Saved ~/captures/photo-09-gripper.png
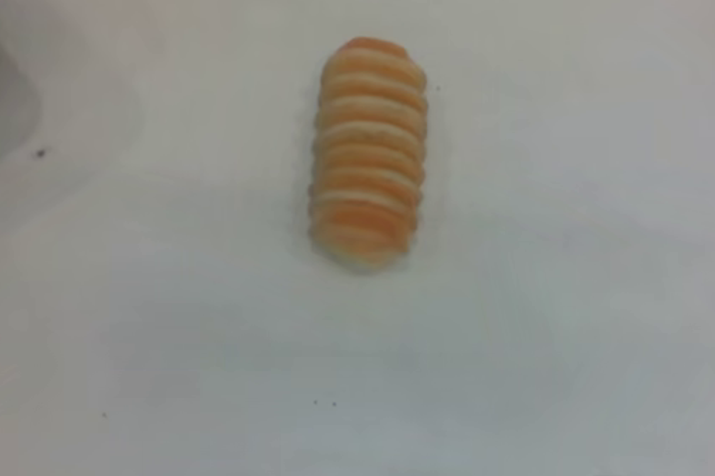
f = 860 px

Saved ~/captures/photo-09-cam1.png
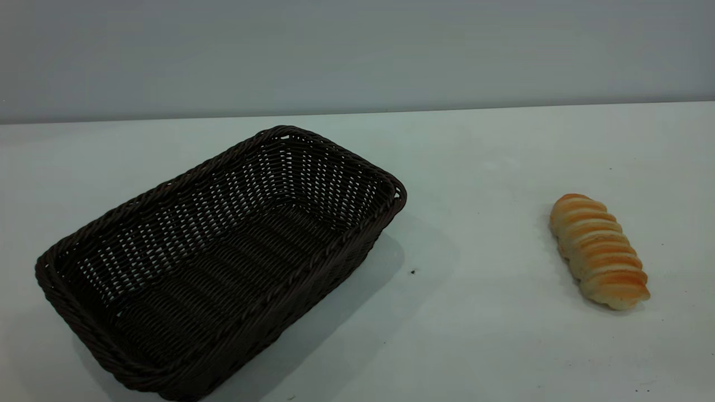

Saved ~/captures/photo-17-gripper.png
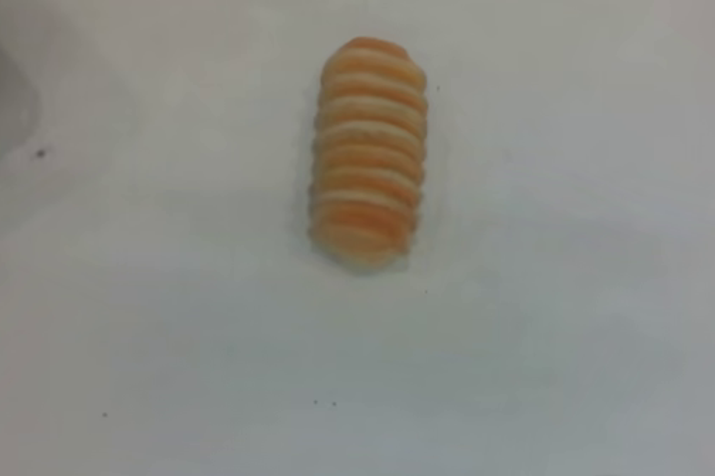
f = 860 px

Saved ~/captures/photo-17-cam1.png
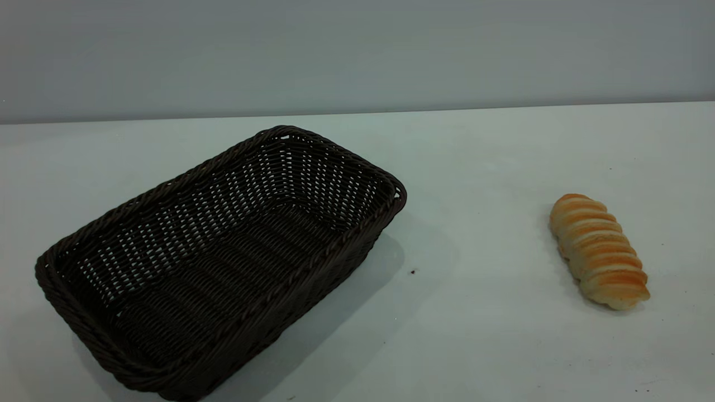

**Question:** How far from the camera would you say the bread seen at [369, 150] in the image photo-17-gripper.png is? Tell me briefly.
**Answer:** About 46cm from the camera.

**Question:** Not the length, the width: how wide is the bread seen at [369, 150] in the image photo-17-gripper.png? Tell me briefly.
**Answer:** 6cm wide.

